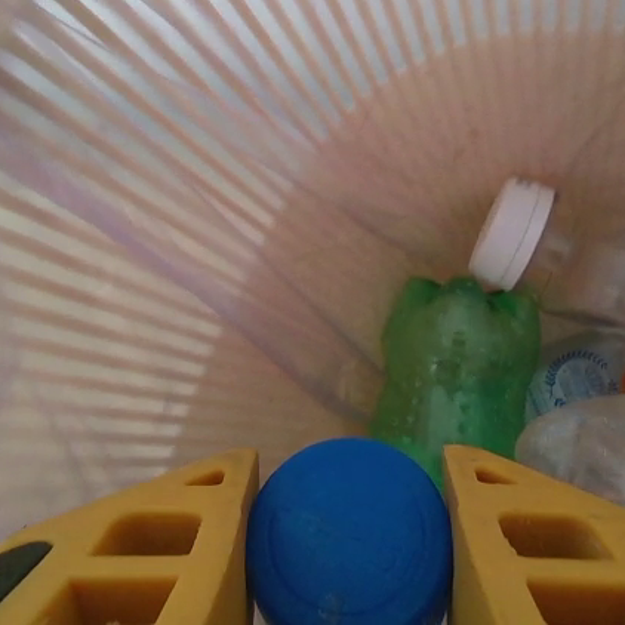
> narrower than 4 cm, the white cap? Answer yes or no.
Yes
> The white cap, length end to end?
3.7 cm
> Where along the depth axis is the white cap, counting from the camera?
19.7 cm
